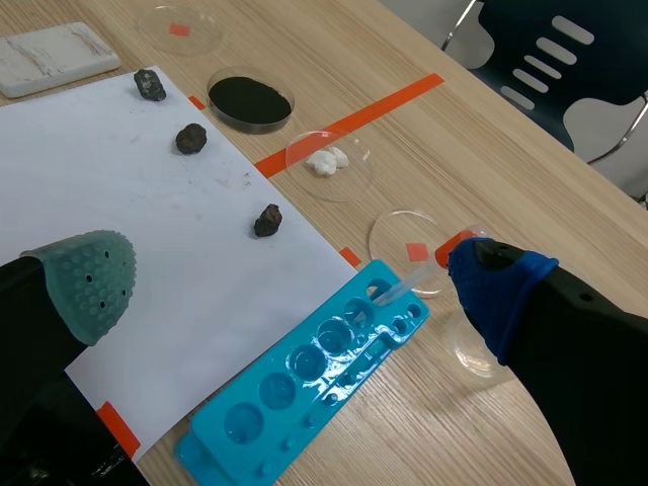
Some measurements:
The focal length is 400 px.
**Question:** Trimming one side off the image so that the dark rock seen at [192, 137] is cut out, which side goes, the right or left?
**Answer:** Left

**Question:** If the camera can't move and both are equally far away, which of the petri dish seen at [347, 184] or the dark rock would need a more wide-angle setting to fill the picture?
**Answer:** The petri dish

**Question:** If claim one is that the petri dish seen at [347, 184] is narrower than the dark rock and claim two is that the petri dish seen at [347, 184] is wider than the dark rock, which is mistaken, claim two or claim one?
**Answer:** Claim one

